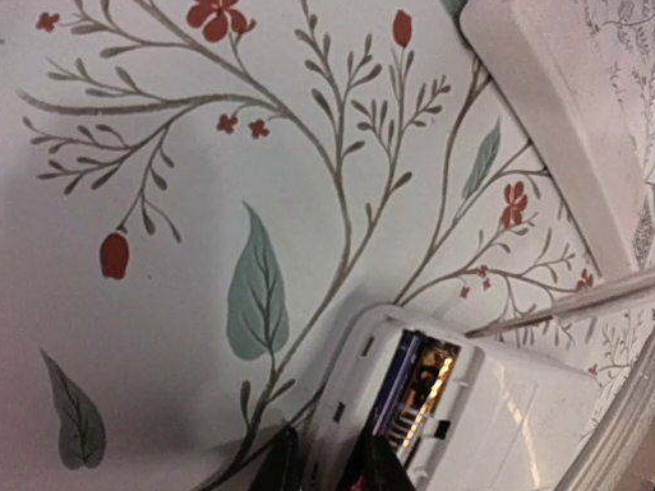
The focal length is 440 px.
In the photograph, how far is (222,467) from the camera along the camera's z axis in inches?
3.51

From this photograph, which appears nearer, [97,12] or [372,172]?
[97,12]

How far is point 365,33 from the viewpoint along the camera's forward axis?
9.1 centimetres

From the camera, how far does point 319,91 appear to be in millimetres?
88

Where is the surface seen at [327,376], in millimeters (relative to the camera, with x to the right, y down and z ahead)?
(0, 31, 100)

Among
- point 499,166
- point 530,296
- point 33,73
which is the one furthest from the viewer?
point 530,296

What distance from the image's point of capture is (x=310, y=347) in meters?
0.097

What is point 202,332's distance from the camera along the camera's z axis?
0.082m

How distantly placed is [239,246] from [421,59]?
65 millimetres

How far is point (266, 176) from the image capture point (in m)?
0.085

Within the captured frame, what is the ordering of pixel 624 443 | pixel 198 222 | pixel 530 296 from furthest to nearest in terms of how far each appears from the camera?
pixel 624 443 > pixel 530 296 > pixel 198 222

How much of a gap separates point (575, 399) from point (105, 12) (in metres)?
0.185

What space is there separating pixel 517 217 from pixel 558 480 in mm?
120

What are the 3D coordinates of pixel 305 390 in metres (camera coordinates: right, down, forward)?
(-0.005, 0.034, 0.098)

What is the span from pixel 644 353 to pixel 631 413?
0.050 m

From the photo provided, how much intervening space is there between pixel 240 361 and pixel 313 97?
5.7 cm

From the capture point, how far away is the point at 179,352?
0.264 ft

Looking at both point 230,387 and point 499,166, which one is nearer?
point 230,387

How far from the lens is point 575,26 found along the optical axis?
0.337ft

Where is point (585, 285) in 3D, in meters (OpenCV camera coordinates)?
(0.114, 0.018, 0.170)

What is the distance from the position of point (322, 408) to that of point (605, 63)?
189mm

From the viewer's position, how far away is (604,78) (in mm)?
116
